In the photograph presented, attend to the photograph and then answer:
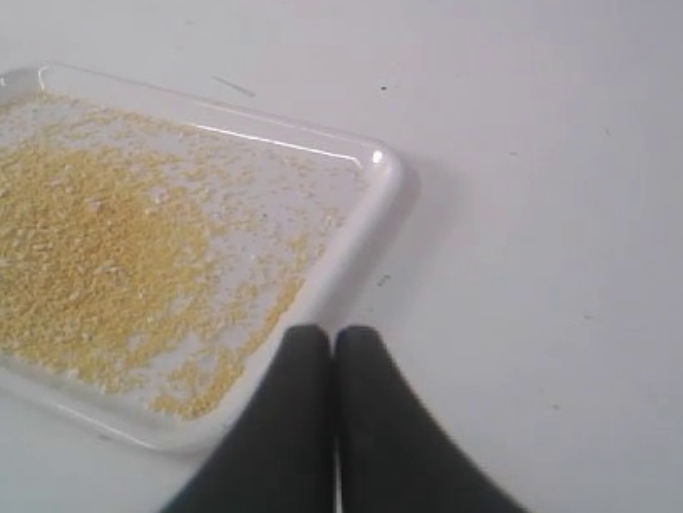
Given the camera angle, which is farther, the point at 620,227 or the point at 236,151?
the point at 236,151

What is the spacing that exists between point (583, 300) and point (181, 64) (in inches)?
10.71

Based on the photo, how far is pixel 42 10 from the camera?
1.765ft

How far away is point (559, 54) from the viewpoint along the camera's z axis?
18.61 inches

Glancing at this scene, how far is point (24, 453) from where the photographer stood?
0.30m

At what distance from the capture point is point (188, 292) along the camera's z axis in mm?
344

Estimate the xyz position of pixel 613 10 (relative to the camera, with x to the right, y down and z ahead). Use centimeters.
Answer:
(16.9, -15.3, 50.8)

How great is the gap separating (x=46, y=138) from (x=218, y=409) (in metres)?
0.21

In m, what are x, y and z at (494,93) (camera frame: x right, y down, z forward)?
(0.084, -0.089, 0.447)

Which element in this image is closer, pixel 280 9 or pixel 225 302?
pixel 225 302

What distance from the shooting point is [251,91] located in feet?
1.49

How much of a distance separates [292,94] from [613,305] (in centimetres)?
21.0

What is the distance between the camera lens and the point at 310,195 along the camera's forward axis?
388mm

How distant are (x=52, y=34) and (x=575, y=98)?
0.32 meters

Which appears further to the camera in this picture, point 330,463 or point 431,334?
point 431,334

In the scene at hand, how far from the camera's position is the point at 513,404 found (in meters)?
0.30

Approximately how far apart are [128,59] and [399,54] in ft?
0.54

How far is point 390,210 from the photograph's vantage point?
1.245 ft

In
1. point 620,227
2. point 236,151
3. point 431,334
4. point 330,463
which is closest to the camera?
point 330,463

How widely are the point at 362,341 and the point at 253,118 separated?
328 mm

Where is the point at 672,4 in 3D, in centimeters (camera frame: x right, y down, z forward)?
(20.6, -15.7, 51.1)

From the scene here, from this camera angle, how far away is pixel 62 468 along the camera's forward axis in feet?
0.95

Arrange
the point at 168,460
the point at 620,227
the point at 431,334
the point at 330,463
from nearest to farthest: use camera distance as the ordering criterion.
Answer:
1. the point at 330,463
2. the point at 168,460
3. the point at 431,334
4. the point at 620,227
